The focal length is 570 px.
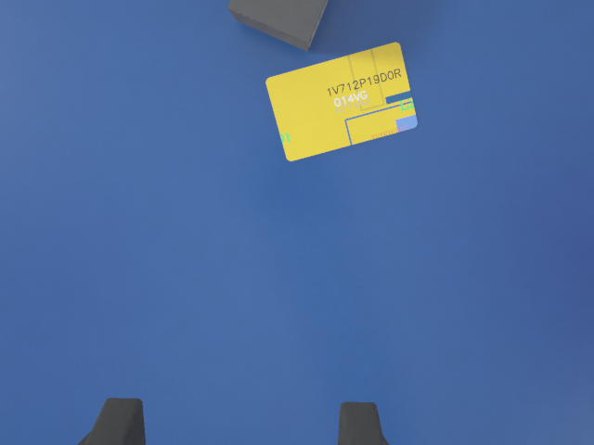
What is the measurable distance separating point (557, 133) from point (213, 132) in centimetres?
21.9

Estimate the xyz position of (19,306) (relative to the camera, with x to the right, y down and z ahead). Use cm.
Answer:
(-18.9, 5.7, 38.7)

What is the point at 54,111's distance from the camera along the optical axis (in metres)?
0.360

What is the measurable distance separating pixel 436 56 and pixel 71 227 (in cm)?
26.0

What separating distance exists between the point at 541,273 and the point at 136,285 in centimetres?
27.2

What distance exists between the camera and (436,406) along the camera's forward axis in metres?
0.401

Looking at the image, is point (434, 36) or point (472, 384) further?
point (472, 384)

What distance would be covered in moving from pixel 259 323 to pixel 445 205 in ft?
0.485

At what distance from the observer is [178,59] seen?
1.158 feet

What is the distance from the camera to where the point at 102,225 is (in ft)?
1.231

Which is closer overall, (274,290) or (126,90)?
(126,90)

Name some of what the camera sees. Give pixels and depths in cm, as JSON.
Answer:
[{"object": "card", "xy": [342, 102], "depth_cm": 35.7}]

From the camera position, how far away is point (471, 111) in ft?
1.177

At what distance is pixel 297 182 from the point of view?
36.9 centimetres

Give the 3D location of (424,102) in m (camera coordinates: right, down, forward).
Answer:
(0.080, -0.076, 0.358)

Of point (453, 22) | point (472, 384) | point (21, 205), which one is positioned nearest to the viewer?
point (453, 22)

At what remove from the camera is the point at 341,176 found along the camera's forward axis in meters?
0.368

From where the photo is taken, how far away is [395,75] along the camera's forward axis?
1.160ft
